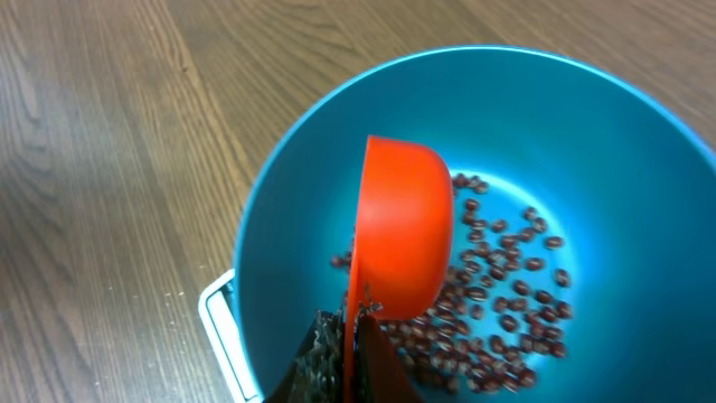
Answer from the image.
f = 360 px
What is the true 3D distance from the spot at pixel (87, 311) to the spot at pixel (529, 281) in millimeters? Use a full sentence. In the real scene, the spot at pixel (87, 311) and the spot at pixel (529, 281) are separated by 299 mm, point to point.
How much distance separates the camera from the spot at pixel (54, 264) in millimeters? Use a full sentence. The photo places the spot at pixel (54, 264) at a depth of 289 mm.
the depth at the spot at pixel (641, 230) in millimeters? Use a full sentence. The range from the camera to the spot at pixel (641, 230) is 131 mm.
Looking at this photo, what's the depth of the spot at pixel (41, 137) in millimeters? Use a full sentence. The range from the camera to the spot at pixel (41, 137) is 346 mm.
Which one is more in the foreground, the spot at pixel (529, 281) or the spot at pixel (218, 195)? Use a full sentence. In the depth comparison of the spot at pixel (529, 281) and the spot at pixel (218, 195), the closer one is the spot at pixel (529, 281).
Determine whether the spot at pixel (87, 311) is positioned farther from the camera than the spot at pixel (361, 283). yes
